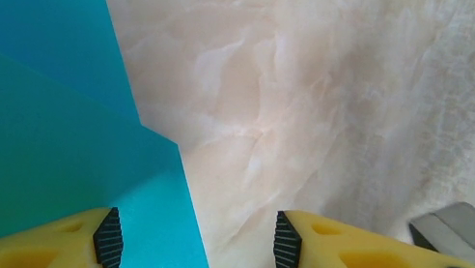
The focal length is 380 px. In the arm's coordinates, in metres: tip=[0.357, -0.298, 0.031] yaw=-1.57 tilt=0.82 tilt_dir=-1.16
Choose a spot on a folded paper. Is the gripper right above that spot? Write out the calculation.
Folded paper: pixel (8, 95)
Where the gripper would land: (162, 208)
Offset right in the picture ≈ -0.038 m
Offset up in the picture ≈ 0.035 m
Picture right, in the arm's axes = (cos(yaw), sin(yaw)) = (cos(-1.57), sin(-1.57)) = (0.001, -1.000)
Picture up, in the arm's axes = (-sin(yaw), cos(yaw)) = (1.000, 0.001)
Move = offset right × picture right + offset up × picture up = -0.038 × (0.001, -1.000) + 0.035 × (1.000, 0.001) = (0.035, 0.038) m
Target = tip + move = (0.357, -0.298) + (0.035, 0.038) = (0.392, -0.260) m
Distance to move = √(0.035² + 0.038²) = 0.052 m
Lined up (within 0.02 m)? 0.052 ≥ 0.02, so no
